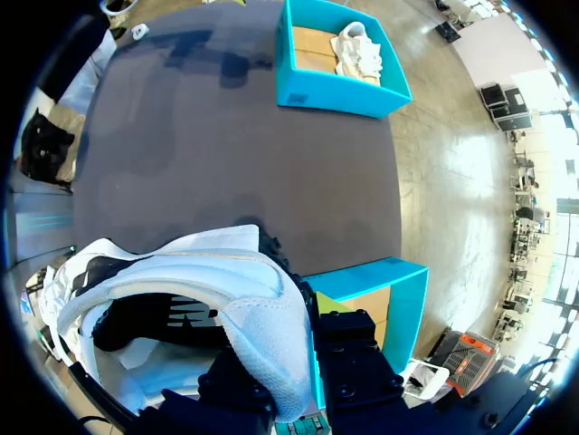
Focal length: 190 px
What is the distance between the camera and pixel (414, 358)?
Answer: The depth is 185.1 cm.
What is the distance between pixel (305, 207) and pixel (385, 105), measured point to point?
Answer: Around 33.3 cm.
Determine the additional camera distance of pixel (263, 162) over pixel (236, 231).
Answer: About 26.8 cm further away.
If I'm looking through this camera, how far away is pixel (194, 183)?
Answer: I'd say 35.2 cm.
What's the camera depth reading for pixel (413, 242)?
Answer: Approximately 157.0 cm.
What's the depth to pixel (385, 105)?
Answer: Estimated at 37.9 cm.
